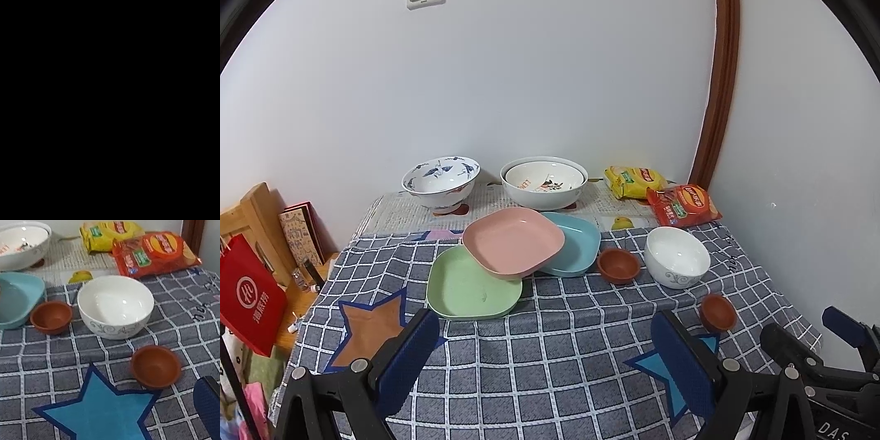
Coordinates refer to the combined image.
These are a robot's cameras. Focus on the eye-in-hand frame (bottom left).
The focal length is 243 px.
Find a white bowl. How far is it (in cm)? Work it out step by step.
Location: (115, 307)
Opposite edges: (77, 307), (154, 307)
Size in the image = 154 - 77 = 77 px
Physical size ≈ 12.2 cm
Distance from the camera = focal length · physical size / size in the image = 243 · 12.2 / 77 = 38.5 cm
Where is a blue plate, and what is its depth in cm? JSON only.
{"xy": [16, 299], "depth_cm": 47.6}
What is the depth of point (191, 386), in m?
0.317
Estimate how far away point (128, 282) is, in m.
0.427
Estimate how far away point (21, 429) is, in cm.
28.0
